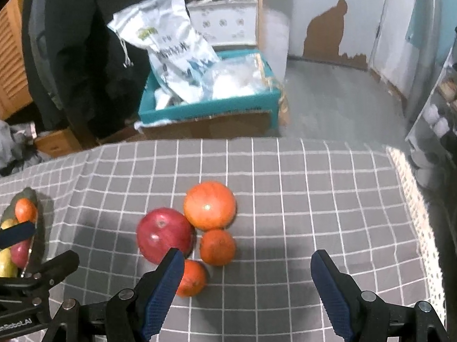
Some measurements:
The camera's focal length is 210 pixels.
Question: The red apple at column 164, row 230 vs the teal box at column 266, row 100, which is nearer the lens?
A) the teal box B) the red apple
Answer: B

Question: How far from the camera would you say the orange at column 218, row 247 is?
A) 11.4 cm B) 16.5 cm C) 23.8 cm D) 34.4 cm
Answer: C

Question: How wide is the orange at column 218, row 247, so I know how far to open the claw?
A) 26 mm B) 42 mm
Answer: B

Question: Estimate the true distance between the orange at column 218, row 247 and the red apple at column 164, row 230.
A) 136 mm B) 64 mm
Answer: B

